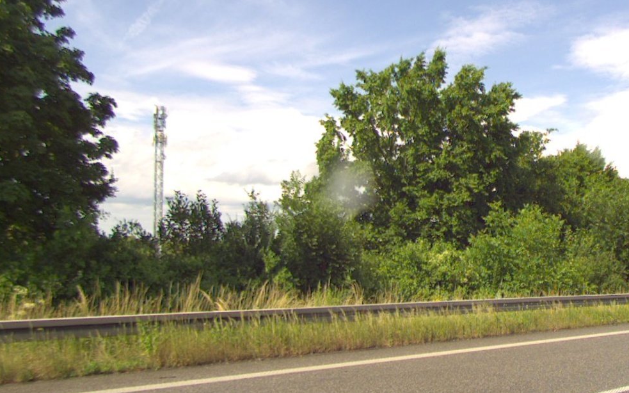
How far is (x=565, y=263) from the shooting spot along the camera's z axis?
19071 millimetres

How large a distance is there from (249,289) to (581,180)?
2455 cm

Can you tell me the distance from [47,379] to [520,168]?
22209mm

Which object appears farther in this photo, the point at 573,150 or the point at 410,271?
the point at 573,150

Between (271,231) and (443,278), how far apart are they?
5168mm

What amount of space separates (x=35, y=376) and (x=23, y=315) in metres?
2.69

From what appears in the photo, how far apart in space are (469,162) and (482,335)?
12013 millimetres

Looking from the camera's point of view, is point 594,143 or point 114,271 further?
point 594,143

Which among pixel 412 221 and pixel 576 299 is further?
pixel 412 221

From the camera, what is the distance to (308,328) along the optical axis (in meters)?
11.3

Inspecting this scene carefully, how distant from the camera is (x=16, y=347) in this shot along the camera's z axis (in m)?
9.12

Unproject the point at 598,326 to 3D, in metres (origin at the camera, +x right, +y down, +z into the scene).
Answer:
(7.07, 3.07, 14.84)

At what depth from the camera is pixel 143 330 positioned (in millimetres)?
9882

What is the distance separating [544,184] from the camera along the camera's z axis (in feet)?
88.3

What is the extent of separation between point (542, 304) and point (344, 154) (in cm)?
1354

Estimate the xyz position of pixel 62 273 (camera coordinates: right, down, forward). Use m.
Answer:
(-4.49, 1.37, 12.20)

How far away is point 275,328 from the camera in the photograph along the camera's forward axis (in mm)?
10808

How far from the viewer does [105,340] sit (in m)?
9.91

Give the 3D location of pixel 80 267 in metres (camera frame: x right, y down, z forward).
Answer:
(-4.30, 1.30, 12.57)

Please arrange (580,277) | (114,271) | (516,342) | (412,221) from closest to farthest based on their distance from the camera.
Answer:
(516,342) → (114,271) → (580,277) → (412,221)

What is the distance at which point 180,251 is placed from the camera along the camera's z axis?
670 inches

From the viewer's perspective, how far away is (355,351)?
1100 cm

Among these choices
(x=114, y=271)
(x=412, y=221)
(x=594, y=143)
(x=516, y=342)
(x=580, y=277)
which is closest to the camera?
(x=516, y=342)
